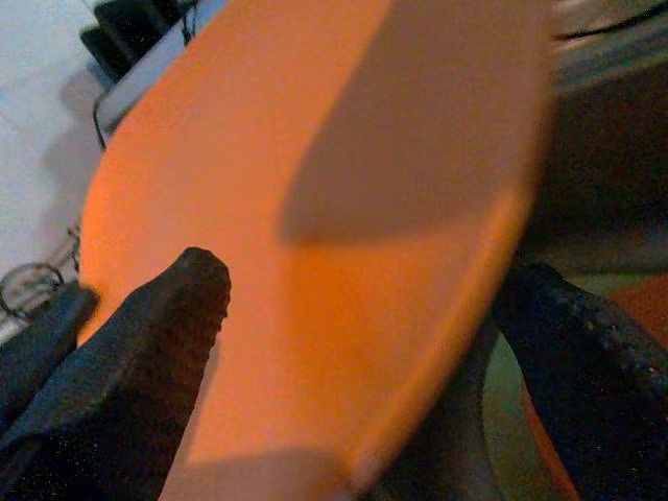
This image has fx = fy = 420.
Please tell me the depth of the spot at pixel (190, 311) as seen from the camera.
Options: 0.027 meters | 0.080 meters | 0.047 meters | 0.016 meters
0.080 meters
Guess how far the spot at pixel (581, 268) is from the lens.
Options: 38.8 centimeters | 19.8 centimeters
38.8 centimeters
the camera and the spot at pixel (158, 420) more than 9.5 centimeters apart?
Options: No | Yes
No
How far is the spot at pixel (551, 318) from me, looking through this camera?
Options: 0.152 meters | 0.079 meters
0.079 meters
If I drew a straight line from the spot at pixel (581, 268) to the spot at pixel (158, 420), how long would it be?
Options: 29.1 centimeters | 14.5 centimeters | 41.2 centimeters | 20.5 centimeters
41.2 centimeters
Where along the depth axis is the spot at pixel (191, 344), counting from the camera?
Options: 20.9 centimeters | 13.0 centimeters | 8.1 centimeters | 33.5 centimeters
8.1 centimeters
